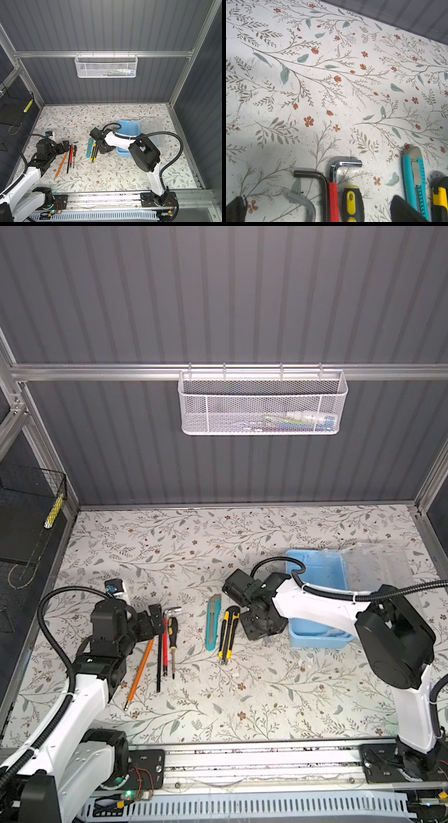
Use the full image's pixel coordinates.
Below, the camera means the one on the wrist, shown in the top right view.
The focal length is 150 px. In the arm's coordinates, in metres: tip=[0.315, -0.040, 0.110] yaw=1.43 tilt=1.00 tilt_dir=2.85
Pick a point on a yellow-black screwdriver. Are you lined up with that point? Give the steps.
Yellow-black screwdriver: pixel (353, 214)
Spot straight below the gripper: (297, 207)
Gap right in the picture ≈ 0.061 m
Gap up in the picture ≈ -0.007 m
Picture right, in the arm's axes = (cos(yaw), sin(yaw)) = (cos(1.43), sin(1.43)) = (0.140, 0.990)
Picture up, in the arm's axes = (-sin(yaw), cos(yaw)) = (-0.990, 0.140)
Move = gap right × picture right + gap up × picture up = 0.061 × (0.140, 0.990) + (-0.007) × (-0.990, 0.140) = (0.015, 0.059) m
New position = tip + move = (0.315, -0.040) + (0.015, 0.059) = (0.330, 0.019) m
Distance to move = √(0.015² + 0.059²) = 0.061 m
Lined up (within 0.02 m)? 0.061 ≥ 0.02, so no
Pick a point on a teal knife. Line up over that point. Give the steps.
Teal knife: pixel (414, 177)
Spot straight below the gripper: (297, 207)
Gap right in the picture ≈ 0.169 m
Gap up in the picture ≈ 0.035 m
Picture right, in the arm's axes = (cos(yaw), sin(yaw)) = (cos(1.43), sin(1.43)) = (0.140, 0.990)
Picture up, in the arm's axes = (-sin(yaw), cos(yaw)) = (-0.990, 0.140)
Move = gap right × picture right + gap up × picture up = 0.169 × (0.140, 0.990) + 0.035 × (-0.990, 0.140) = (-0.011, 0.172) m
New position = tip + move = (0.315, -0.040) + (-0.011, 0.172) = (0.304, 0.132) m
Distance to move = √((-0.011)² + 0.172²) = 0.172 m
Lined up to begin with (within 0.02 m)? 0.172 ≥ 0.02, so no
